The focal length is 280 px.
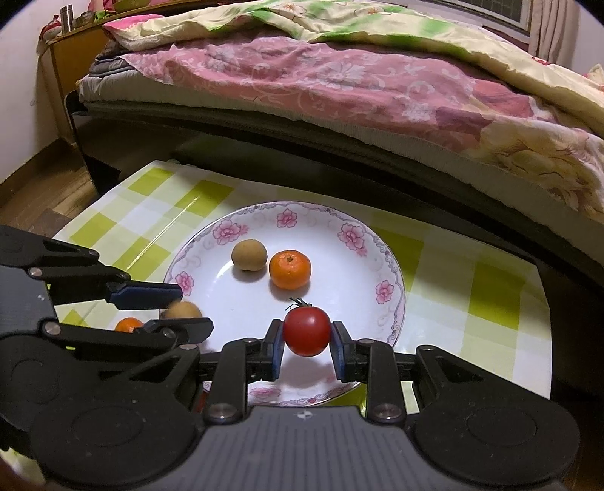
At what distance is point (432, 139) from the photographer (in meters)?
0.186

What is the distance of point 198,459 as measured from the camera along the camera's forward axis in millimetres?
40

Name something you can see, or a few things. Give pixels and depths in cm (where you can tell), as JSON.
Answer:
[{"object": "green stalk", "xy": [301, 303]}, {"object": "pink flowered quilt", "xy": [339, 87], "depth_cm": 20.4}]

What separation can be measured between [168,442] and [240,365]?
0.039 meters

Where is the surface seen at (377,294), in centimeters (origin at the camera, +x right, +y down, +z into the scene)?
(5.6, 2.5, 21.1)

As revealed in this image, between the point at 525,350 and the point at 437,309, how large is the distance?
96 mm

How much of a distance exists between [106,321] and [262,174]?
0.784 ft

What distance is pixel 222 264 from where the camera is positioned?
9.52 inches

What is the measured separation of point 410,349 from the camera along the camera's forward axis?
19.8cm

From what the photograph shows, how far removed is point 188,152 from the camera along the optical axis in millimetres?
367

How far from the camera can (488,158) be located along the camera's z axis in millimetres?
174

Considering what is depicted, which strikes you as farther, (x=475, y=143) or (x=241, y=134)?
(x=241, y=134)

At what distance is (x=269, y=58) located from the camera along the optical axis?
0.763 ft

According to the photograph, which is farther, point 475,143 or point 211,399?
point 475,143

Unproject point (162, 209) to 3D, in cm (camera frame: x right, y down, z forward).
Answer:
(-17.4, -6.5, 31.0)

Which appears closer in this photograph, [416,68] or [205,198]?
[416,68]

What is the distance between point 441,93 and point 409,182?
0.092 metres

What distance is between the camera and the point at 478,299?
21.7 cm
